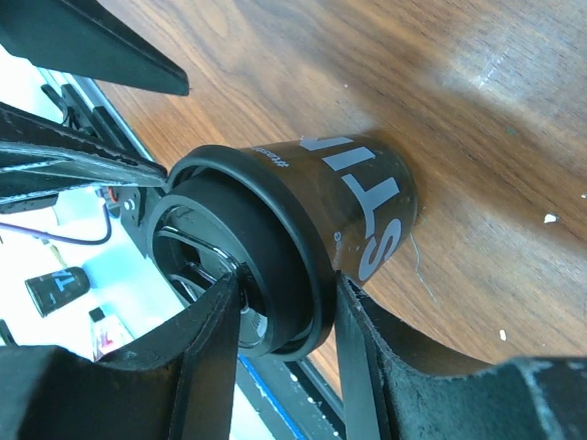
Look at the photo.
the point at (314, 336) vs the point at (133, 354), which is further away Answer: the point at (314, 336)
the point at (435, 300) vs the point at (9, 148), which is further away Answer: the point at (435, 300)
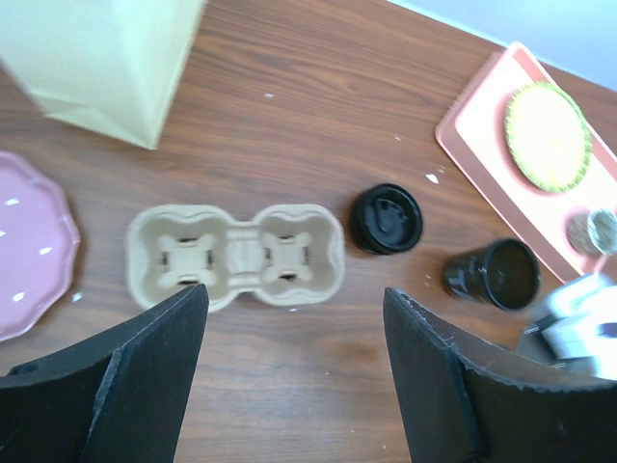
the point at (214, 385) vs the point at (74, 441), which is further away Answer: the point at (214, 385)
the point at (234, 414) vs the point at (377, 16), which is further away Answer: the point at (377, 16)
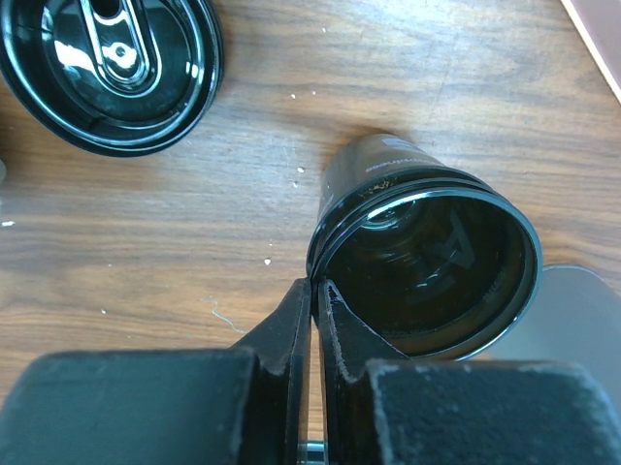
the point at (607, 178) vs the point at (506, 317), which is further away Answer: the point at (607, 178)
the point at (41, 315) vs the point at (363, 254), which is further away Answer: the point at (41, 315)
